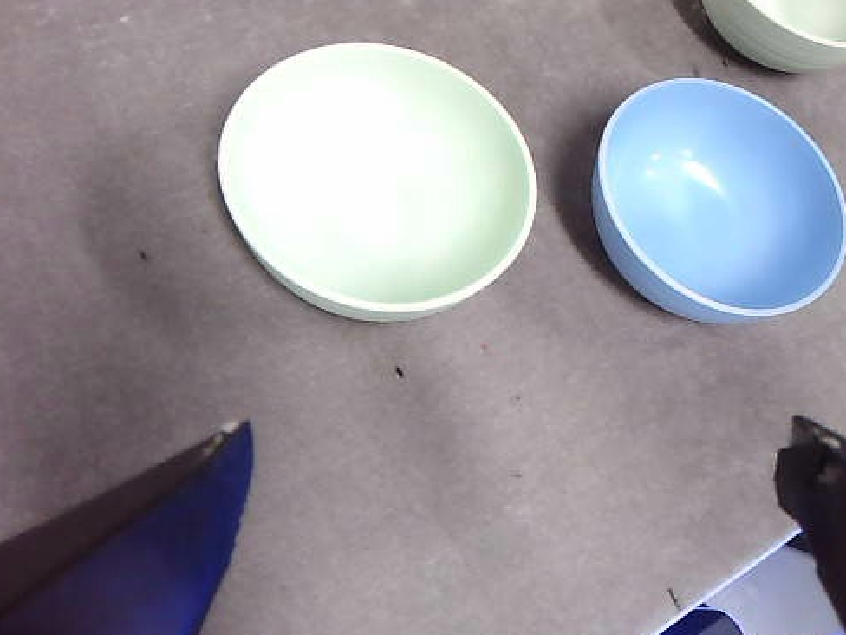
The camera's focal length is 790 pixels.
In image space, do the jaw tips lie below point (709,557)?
No
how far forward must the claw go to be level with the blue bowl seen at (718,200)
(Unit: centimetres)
32.2 cm
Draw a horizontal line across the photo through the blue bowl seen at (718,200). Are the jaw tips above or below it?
Below
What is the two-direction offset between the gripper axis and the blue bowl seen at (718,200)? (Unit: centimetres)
Right by 11.2 cm; down by 3.9 cm
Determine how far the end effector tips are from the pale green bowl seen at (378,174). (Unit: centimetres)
28.5 cm
